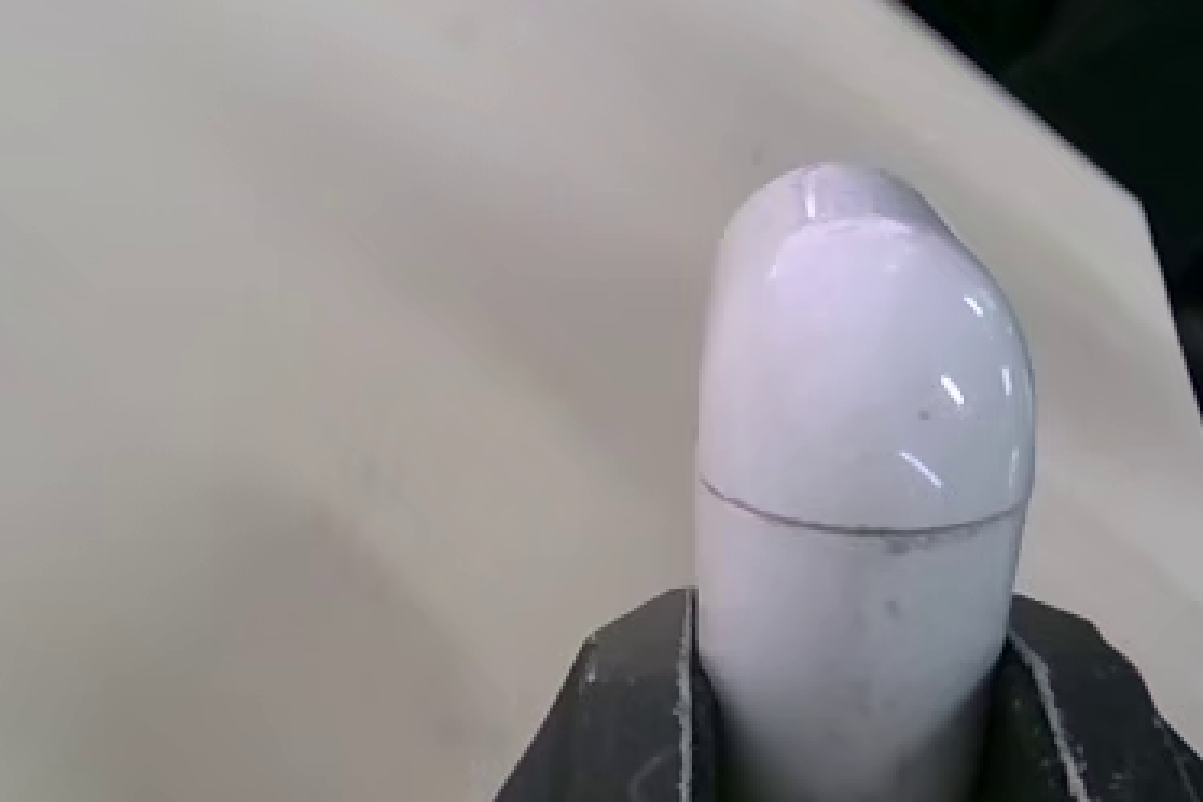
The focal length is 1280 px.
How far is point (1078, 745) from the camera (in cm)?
7.2
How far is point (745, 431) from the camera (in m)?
0.072
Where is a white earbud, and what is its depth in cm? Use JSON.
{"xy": [865, 412], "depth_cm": 7.0}
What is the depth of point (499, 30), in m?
0.280
